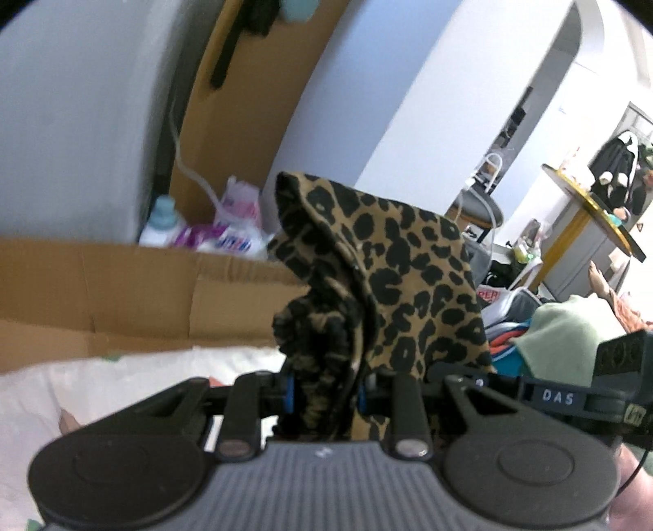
Point column 83, row 274 is how far from the camera?
36.1cm
Point column 142, row 303 is how far from the camera?
43.9cm
Point column 478, row 139 is how far from the camera?
37.6cm
Point column 311, row 230 is how far from the camera?
11.0cm
Point column 289, row 478 is how far from the camera?
4.6cm
Point column 205, row 404 is how far from the camera?
7.6cm
Distance of point column 309, row 411 relative to point column 311, row 230?
6.5cm
